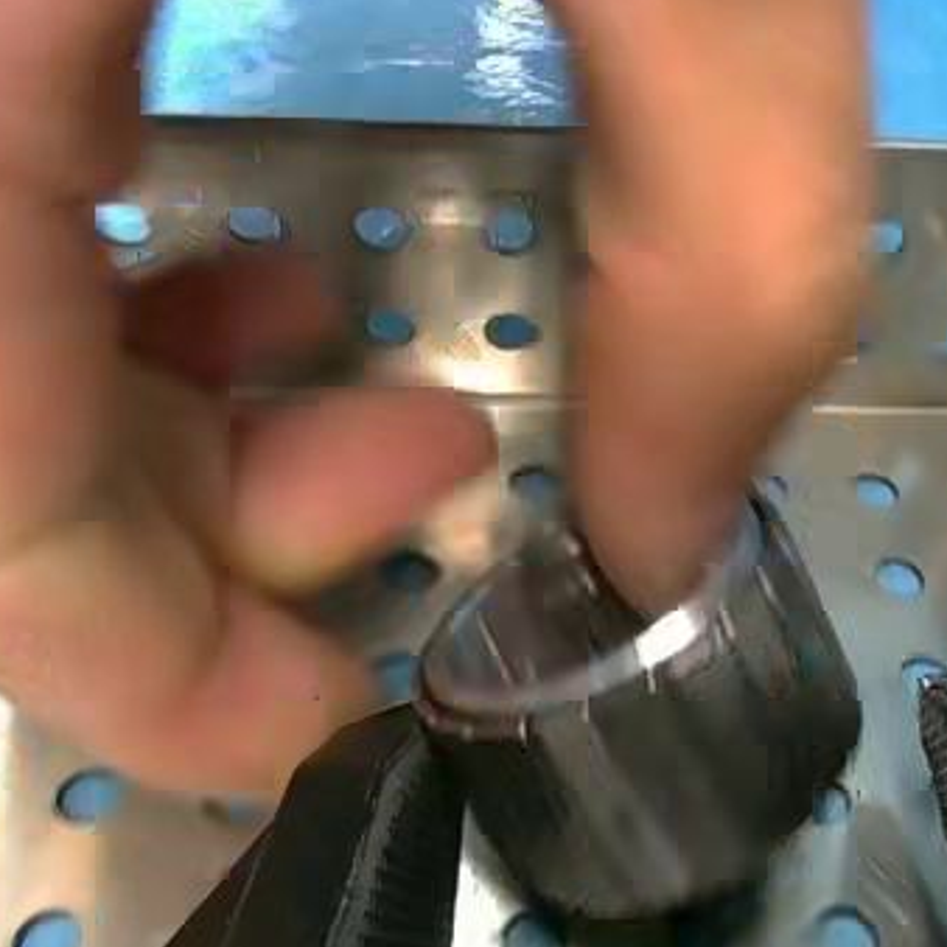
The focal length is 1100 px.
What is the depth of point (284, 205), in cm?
14.4
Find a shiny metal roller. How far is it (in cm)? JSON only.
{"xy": [634, 755], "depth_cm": 8.9}
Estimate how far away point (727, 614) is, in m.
0.090
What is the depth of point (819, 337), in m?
0.077
